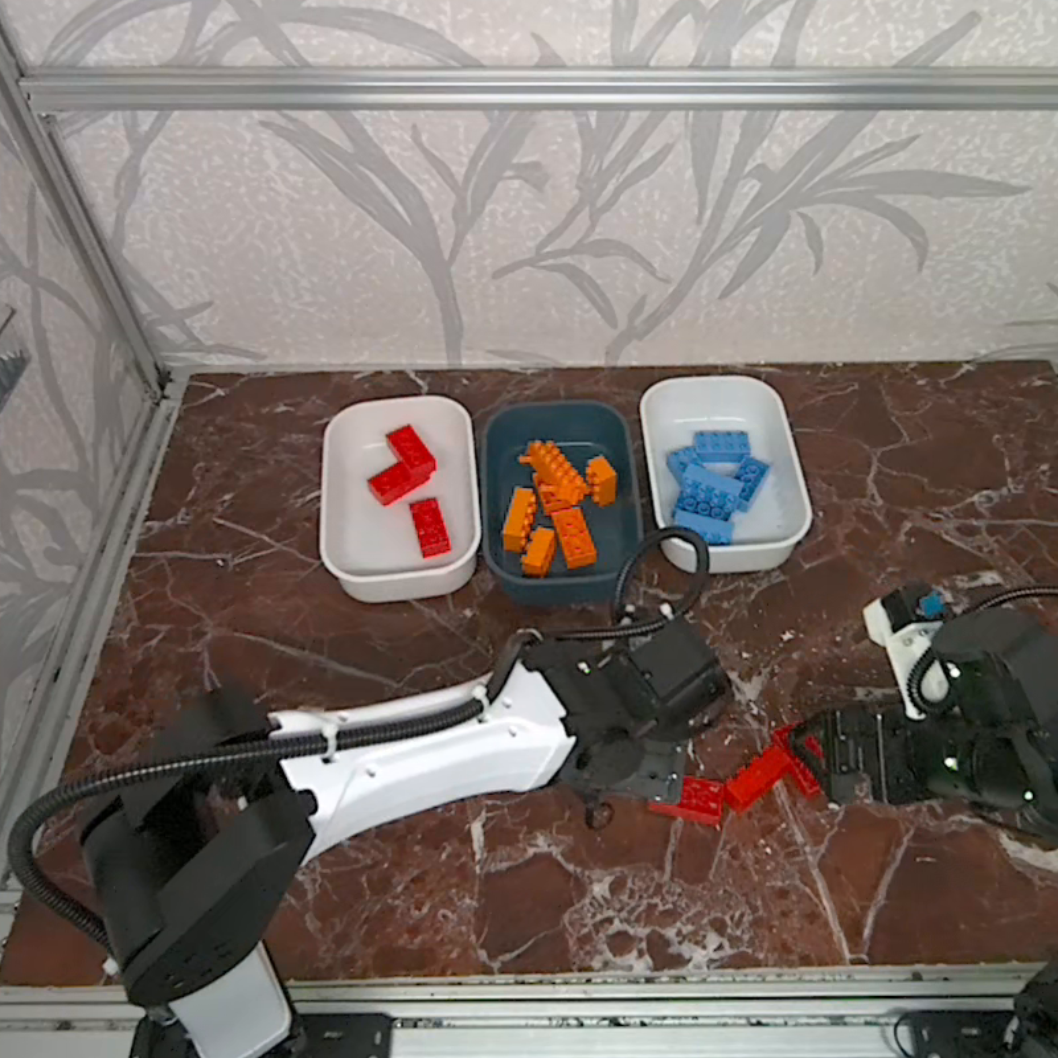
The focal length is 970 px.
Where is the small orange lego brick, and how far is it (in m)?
(599, 479), 1.069 m
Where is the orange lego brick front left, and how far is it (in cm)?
(577, 540), 104.6 cm
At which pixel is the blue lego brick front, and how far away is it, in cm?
(750, 472), 109.1 cm
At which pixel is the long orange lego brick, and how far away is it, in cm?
(552, 471), 108.1 cm
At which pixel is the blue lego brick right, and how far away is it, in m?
(683, 463), 1.107 m
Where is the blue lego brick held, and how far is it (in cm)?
(712, 447), 113.2 cm
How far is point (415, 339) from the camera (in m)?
1.24
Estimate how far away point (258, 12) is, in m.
0.92
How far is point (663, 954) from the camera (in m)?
0.81
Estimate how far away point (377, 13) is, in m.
0.92
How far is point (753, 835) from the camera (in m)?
0.87
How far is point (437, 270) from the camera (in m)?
1.16
